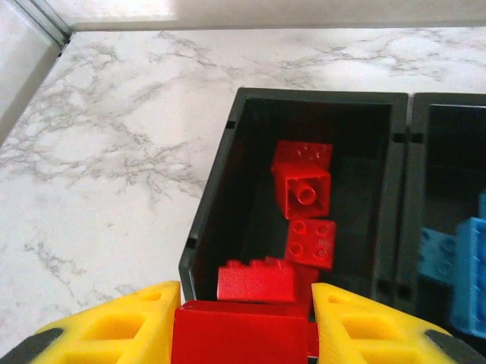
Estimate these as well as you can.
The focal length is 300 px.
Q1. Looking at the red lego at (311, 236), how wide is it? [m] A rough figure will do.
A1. 0.03m

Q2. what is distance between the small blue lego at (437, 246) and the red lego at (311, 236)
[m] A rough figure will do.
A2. 0.08m

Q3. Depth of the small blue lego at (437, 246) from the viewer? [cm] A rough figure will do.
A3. 20cm

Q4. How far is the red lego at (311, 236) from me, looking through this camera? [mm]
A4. 206mm

